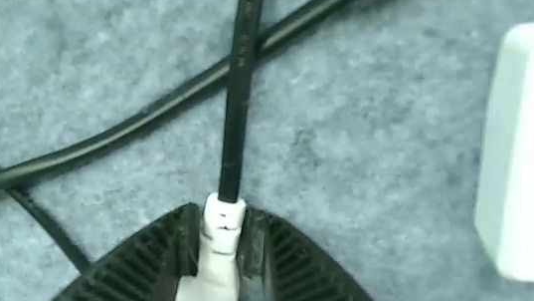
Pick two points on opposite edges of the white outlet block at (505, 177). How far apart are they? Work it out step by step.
Physical size ≈ 5.4 cm
Edge pixels: (505, 35), (505, 276)
Apparent size = 276 - 35 = 241 px
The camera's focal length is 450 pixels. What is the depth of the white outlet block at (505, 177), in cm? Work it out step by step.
Depth = focal length × physical size / apparent size = 450 × 5.4 / 241 = 10.1 cm
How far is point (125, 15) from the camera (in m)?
0.106
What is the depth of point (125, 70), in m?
0.111
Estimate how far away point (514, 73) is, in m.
0.093
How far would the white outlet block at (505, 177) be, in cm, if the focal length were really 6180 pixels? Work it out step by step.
Depth = focal length × physical size / apparent size = 6180 × 5.4 / 241 = 138.5 cm
